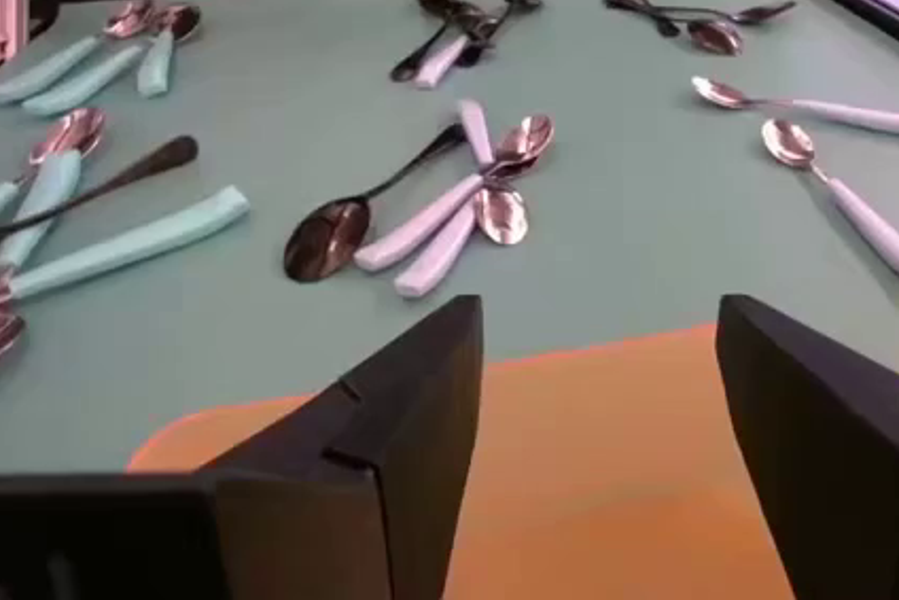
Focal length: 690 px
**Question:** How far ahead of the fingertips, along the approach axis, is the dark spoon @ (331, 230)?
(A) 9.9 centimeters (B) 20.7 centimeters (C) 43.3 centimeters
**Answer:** B

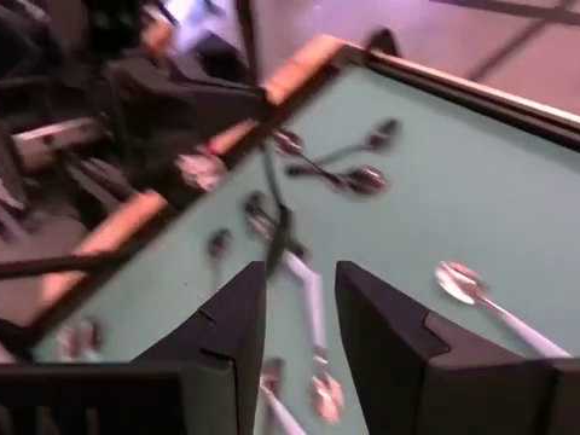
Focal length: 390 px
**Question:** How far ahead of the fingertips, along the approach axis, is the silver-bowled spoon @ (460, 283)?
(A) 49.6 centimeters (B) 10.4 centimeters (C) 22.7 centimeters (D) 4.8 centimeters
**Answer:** C

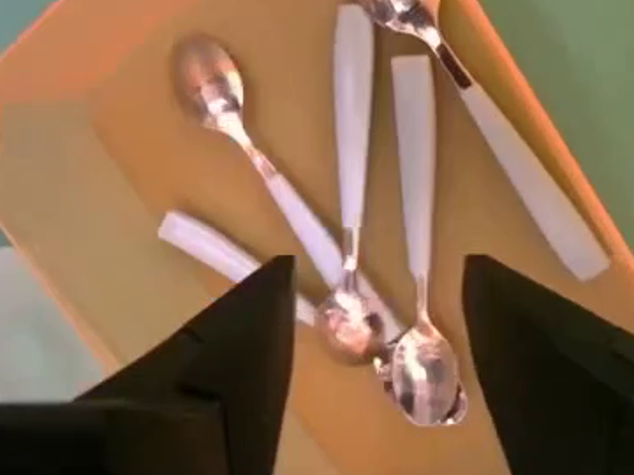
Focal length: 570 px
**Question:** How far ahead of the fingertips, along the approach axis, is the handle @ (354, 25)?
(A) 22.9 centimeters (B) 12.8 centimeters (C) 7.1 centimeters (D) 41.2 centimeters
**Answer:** B

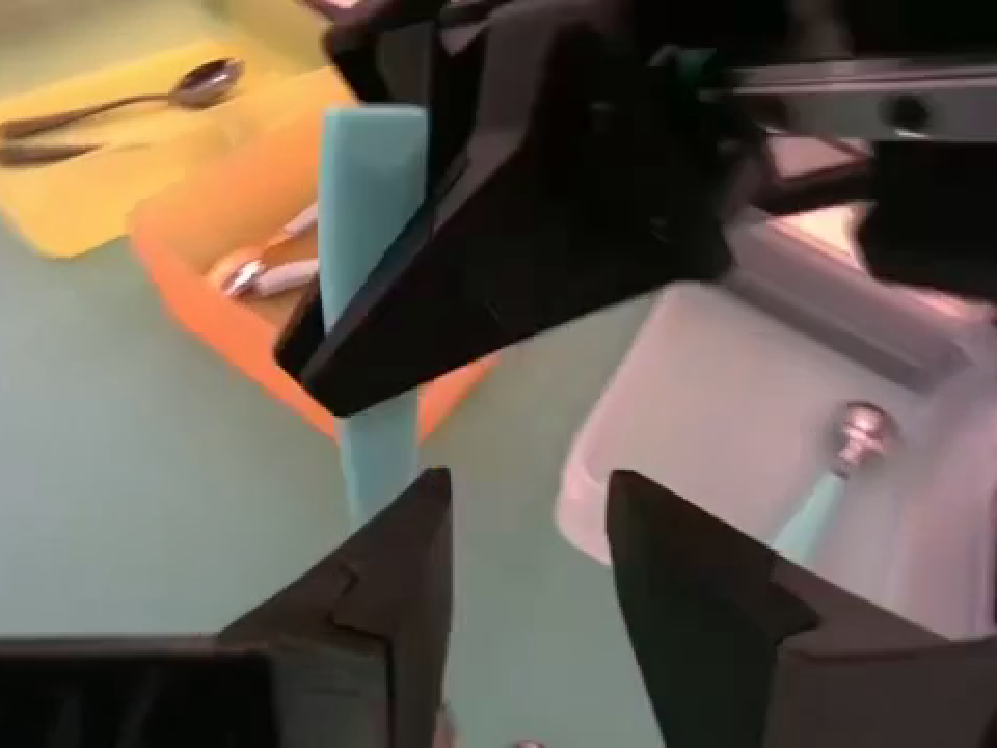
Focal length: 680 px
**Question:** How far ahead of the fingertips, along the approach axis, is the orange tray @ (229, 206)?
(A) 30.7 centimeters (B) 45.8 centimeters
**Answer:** A

